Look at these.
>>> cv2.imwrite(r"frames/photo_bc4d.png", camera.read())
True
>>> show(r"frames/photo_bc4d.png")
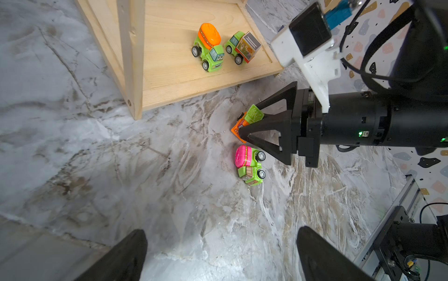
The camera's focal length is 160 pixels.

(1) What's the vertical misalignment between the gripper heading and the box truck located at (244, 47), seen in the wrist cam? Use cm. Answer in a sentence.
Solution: On the wrist cam picture, the box truck located at (244, 47) is away from where the fingers aim, vertically, by 10.6cm up.
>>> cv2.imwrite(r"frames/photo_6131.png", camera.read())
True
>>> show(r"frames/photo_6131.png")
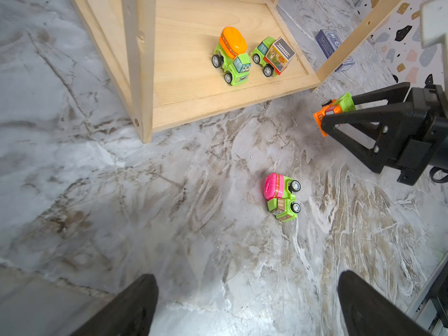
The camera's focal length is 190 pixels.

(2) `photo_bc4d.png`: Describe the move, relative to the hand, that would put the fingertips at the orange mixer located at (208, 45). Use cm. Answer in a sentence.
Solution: Your fingertips get to the orange mixer located at (208, 45) if you move the hand 1.7cm to the left, 10.5cm up and 18.6cm forward.
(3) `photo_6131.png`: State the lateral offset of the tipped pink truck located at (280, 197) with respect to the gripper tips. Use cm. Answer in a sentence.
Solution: The left-right offset of the tipped pink truck located at (280, 197) with respect to the end effector is 3.8cm to the right.
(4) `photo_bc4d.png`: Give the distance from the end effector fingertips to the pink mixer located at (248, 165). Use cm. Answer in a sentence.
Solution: The distance from the fingertips to the pink mixer located at (248, 165) is 12.6cm.
